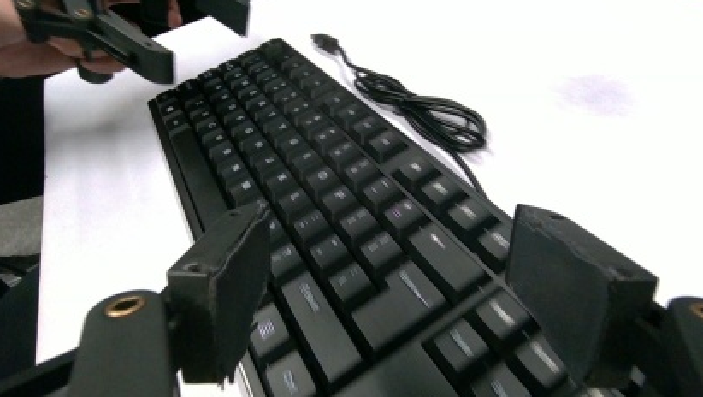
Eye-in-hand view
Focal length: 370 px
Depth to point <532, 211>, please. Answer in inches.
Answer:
About 3.5 inches
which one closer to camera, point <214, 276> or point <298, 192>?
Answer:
Point <214, 276>
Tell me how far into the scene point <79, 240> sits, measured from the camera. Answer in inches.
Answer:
About 9.3 inches
